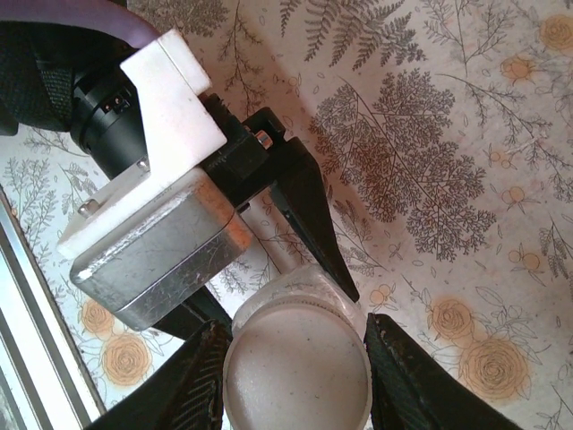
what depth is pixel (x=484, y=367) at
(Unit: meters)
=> 0.23 meters
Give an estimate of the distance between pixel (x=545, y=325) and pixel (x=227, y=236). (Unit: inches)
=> 10 inches
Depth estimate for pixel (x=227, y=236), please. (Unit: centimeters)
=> 9 centimeters
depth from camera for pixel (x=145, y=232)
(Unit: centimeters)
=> 9 centimeters
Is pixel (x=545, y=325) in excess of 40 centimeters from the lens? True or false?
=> false
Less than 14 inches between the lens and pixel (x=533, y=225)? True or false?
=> true
